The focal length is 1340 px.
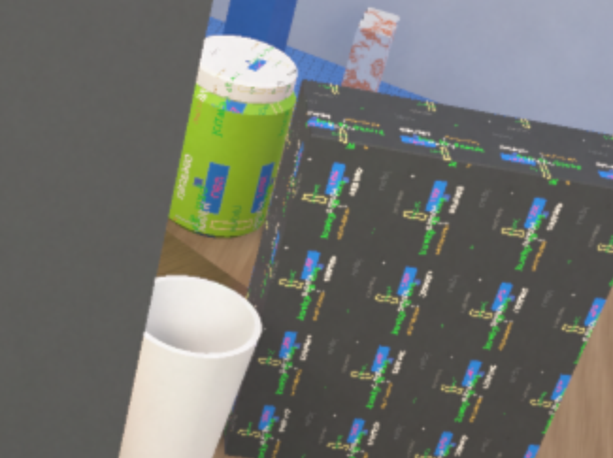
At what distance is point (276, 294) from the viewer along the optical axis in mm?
679

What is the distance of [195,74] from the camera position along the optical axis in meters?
0.300

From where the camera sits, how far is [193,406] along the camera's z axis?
0.635m

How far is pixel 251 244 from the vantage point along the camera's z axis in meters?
0.934

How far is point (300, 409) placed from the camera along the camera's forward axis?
0.720 meters

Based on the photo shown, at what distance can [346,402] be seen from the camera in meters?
0.719

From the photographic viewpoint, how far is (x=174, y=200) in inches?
36.14

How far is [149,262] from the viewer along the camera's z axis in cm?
32.4

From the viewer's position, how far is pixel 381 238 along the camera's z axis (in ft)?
2.185
